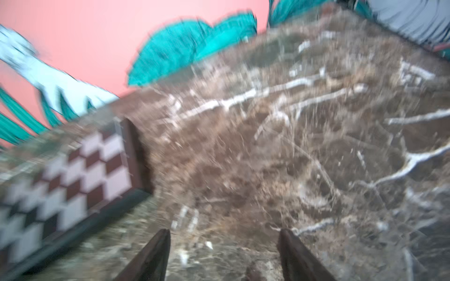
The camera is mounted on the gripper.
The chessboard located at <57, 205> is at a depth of 21.5 cm.
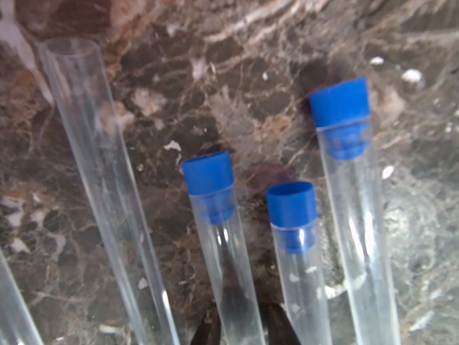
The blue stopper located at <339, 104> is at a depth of 6.8 cm.
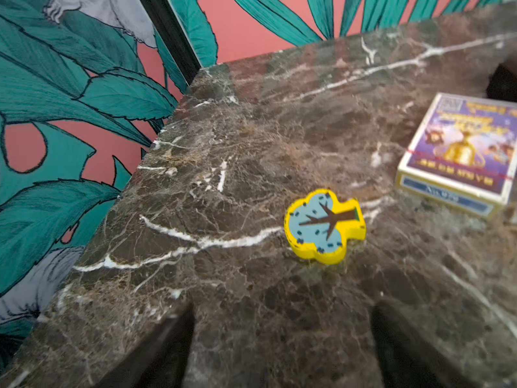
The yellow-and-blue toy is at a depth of 15.1 cm.
